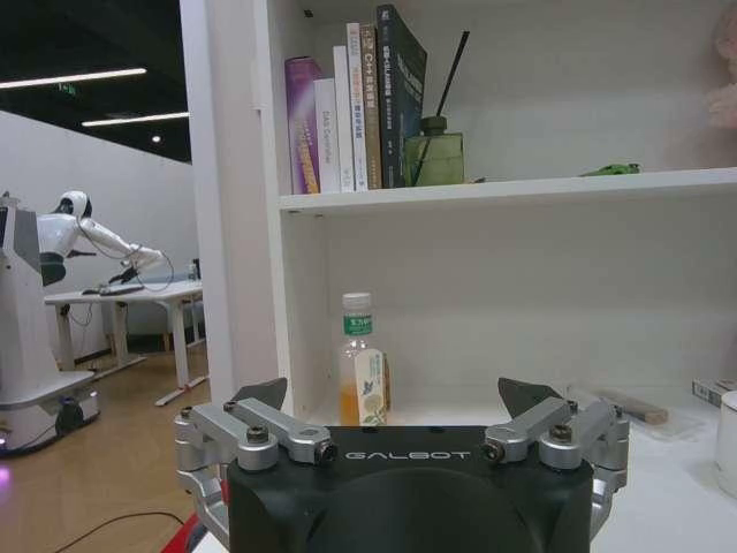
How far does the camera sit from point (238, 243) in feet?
2.951

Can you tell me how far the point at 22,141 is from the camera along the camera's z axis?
11.827 feet

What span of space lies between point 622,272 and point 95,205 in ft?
15.192

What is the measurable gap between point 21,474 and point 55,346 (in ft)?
5.326

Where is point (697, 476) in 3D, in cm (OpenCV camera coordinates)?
(35.9, 21.2, 49.4)

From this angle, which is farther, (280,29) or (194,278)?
(194,278)

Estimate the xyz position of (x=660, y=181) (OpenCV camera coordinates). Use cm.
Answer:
(35.0, -12.3, 54.4)

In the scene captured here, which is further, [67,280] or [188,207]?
[188,207]

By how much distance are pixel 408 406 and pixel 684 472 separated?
389 millimetres

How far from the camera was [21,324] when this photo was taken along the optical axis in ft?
7.601

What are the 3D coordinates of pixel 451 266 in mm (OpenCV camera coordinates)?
(149, -30, 833)

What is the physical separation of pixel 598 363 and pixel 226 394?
711 mm

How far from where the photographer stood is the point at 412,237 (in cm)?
83.8

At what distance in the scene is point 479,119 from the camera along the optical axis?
798 millimetres

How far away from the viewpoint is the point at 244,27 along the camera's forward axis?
0.856 m

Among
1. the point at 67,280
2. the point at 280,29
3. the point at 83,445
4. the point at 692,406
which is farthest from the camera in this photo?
the point at 67,280

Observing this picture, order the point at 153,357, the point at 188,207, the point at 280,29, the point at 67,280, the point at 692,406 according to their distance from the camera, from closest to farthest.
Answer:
1. the point at 280,29
2. the point at 692,406
3. the point at 67,280
4. the point at 153,357
5. the point at 188,207

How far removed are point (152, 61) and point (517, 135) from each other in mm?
6222

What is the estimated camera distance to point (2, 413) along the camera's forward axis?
2275mm

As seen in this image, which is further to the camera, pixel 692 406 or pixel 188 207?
pixel 188 207

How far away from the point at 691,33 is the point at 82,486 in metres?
2.585

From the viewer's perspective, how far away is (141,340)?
4458 millimetres

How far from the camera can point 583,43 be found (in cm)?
75.9
